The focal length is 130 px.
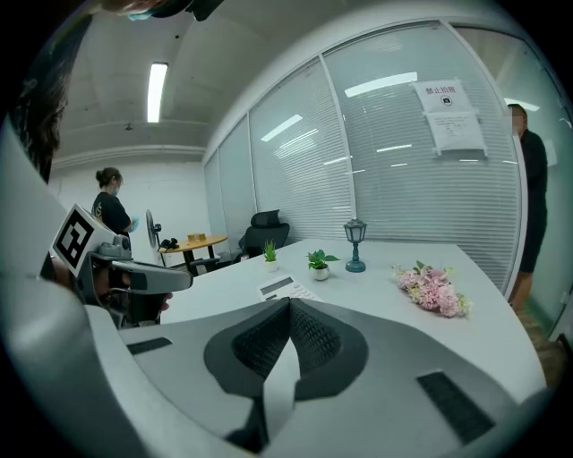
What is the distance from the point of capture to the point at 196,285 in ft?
1.546

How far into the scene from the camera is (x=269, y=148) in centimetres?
132.1

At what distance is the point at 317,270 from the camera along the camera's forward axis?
1.390 feet

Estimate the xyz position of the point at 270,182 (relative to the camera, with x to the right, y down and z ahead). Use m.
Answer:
(-0.194, -0.515, 1.384)

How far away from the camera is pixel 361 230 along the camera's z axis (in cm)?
43.2

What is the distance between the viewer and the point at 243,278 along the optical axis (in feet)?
1.713

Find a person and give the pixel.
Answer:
(113, 215)

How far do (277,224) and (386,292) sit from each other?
1.036 meters

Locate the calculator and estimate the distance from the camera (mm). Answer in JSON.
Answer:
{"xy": [286, 288], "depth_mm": 360}

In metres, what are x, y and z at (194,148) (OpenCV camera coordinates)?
(-2.360, -2.087, 2.663)

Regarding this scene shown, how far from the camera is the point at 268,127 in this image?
4.196 feet

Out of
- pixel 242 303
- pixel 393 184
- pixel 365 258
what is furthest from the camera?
pixel 393 184

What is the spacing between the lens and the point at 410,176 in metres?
0.600

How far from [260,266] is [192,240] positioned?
1.764m

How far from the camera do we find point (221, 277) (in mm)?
543

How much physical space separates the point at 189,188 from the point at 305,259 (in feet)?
12.188

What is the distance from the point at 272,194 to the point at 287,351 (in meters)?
1.353

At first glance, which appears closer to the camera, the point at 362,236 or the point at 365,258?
the point at 362,236

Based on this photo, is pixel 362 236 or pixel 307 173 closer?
pixel 362 236
